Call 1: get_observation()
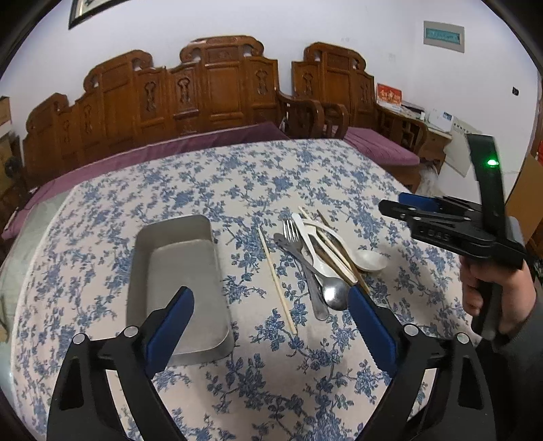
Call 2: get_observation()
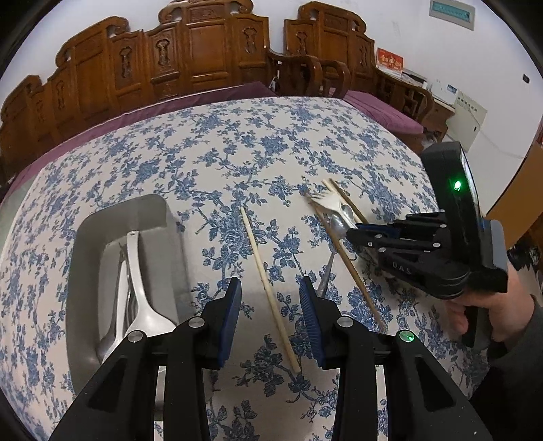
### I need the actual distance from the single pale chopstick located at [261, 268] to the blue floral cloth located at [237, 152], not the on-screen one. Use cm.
21.8 centimetres

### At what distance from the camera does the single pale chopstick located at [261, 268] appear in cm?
20.9 centimetres

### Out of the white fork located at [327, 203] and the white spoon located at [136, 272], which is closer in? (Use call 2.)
the white spoon

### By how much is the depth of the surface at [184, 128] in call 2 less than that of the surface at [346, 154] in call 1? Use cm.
25.5 centimetres

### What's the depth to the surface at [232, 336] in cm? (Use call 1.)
21.6 centimetres

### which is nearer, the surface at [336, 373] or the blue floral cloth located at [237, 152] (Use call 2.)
the surface at [336, 373]

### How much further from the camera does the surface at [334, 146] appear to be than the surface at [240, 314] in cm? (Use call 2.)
18.8 centimetres

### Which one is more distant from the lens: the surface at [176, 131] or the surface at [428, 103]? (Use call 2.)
the surface at [428, 103]

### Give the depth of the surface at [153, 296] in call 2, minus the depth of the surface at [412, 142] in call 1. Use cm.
-88.7 centimetres

